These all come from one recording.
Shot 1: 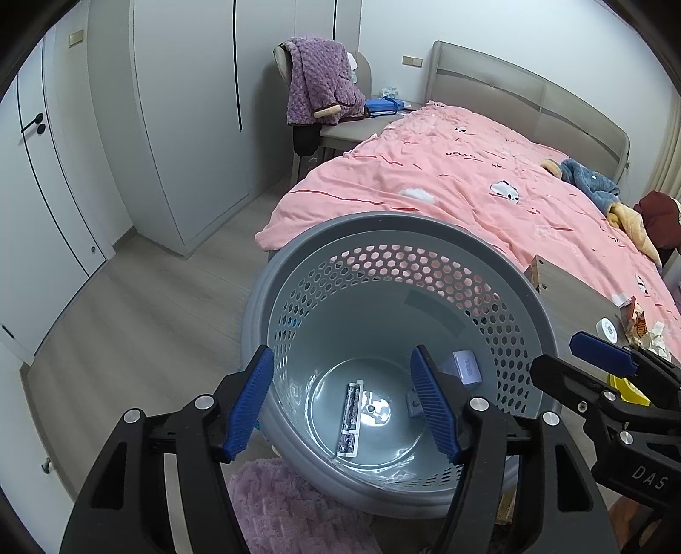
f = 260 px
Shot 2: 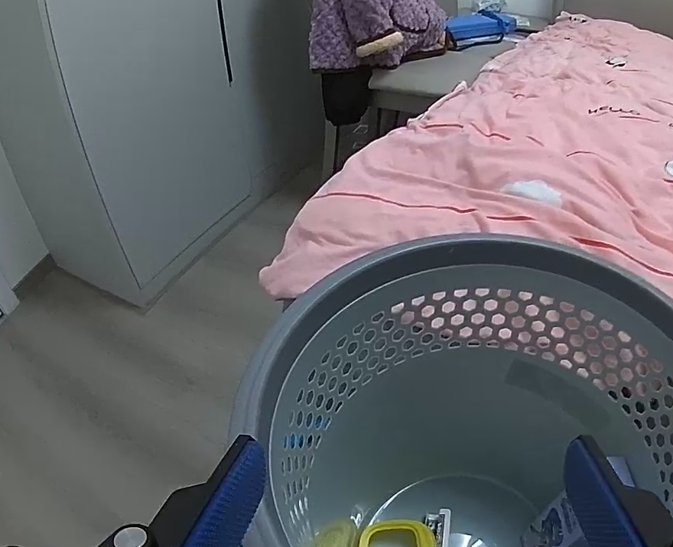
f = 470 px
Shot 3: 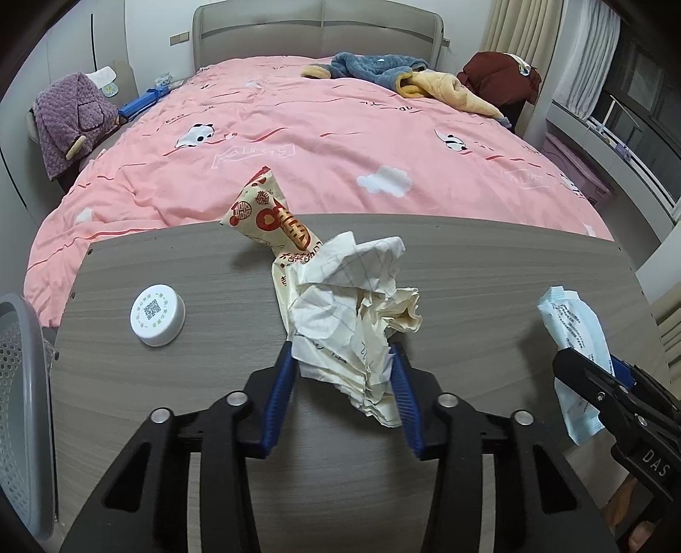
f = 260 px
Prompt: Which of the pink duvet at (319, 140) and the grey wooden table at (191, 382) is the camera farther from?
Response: The pink duvet

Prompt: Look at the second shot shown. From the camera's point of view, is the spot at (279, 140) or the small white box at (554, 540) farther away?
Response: The spot at (279, 140)

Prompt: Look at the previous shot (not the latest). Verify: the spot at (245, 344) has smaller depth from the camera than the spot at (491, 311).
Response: No

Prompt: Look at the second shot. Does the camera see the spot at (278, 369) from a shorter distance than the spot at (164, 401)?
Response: Yes

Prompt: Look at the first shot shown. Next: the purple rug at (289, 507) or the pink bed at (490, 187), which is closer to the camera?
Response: The purple rug

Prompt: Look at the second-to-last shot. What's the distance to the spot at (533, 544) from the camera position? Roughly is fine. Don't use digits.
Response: Thirty-three centimetres

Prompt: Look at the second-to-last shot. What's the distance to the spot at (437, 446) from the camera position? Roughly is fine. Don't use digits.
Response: Thirty-eight centimetres

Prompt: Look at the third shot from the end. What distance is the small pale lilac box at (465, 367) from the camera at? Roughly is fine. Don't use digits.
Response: Twenty-seven centimetres

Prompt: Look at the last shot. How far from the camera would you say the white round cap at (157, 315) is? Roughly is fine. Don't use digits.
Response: Thirteen centimetres

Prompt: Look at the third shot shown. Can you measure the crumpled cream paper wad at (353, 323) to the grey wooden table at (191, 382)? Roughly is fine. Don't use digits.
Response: Ten centimetres

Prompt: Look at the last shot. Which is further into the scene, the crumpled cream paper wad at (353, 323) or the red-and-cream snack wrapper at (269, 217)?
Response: The red-and-cream snack wrapper

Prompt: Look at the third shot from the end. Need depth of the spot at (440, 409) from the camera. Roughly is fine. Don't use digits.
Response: Eight centimetres

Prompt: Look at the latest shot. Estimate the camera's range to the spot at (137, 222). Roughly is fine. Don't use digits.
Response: Twenty-nine centimetres

